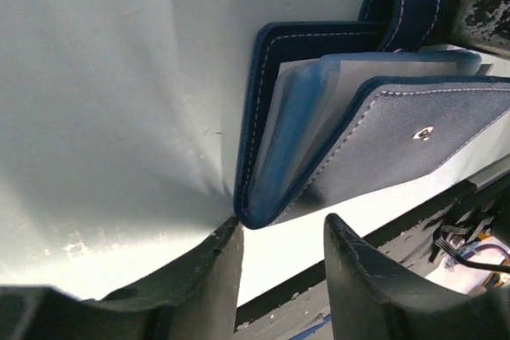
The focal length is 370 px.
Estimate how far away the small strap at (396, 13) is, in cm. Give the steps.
Actual span ≈ 2.6 cm
Opposite edges: (360, 10), (438, 18)
Apparent span = √((438 - 360)² + (18 - 10)²) = 78 px
Depth = focal length × actual span / apparent span = 370 × 2.6 / 78 = 12.3 cm
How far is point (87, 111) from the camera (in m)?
0.09
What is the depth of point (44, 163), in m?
0.09
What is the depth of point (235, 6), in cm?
9.7
